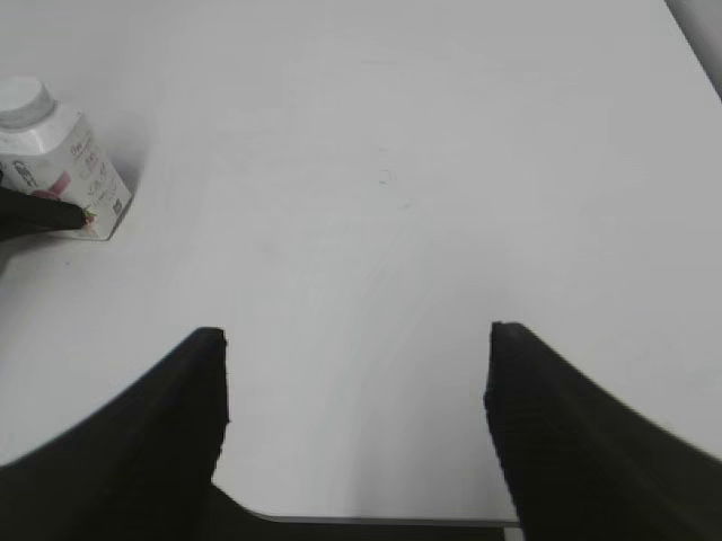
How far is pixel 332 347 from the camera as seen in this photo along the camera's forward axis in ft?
1.234

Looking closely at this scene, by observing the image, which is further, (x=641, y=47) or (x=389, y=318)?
(x=641, y=47)

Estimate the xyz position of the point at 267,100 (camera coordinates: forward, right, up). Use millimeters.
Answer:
(546, -94, 147)

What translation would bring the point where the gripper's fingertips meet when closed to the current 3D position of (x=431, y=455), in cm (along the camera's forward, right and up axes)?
(20.7, 4.1, -9.7)

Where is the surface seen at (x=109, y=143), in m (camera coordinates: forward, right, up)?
(0.521, -0.237, 0.099)

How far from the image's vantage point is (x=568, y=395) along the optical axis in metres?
0.088

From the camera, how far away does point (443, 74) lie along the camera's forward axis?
1.819 feet

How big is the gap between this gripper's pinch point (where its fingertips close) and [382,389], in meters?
0.244

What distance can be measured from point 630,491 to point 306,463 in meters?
0.292

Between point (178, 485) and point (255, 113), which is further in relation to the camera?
point (255, 113)

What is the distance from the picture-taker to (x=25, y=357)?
0.388 m

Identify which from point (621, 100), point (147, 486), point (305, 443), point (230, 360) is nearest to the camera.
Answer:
point (147, 486)

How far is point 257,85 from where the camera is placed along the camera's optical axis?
56.2 centimetres

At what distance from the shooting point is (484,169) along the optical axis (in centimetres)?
47.1

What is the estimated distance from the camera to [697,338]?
0.363 m

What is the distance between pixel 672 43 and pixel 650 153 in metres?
0.173

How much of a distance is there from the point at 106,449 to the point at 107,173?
0.409 m

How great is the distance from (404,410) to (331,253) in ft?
0.448

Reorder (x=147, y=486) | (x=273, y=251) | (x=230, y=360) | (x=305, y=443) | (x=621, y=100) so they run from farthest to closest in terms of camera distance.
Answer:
(x=621, y=100) → (x=273, y=251) → (x=230, y=360) → (x=305, y=443) → (x=147, y=486)

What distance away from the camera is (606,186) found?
45.0cm

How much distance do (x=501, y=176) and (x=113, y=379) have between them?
33.3 centimetres

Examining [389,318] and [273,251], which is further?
[273,251]

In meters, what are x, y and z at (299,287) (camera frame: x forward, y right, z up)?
(0.408, -0.048, -0.028)

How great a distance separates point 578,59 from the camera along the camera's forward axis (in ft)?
1.827

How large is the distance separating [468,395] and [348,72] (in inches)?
14.10

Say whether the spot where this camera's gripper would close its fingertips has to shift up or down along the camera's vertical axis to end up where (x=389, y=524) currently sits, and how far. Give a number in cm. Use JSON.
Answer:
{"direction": "down", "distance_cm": 12.9}

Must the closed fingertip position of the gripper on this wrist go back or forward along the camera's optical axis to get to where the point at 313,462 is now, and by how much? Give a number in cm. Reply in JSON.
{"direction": "forward", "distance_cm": 20.9}
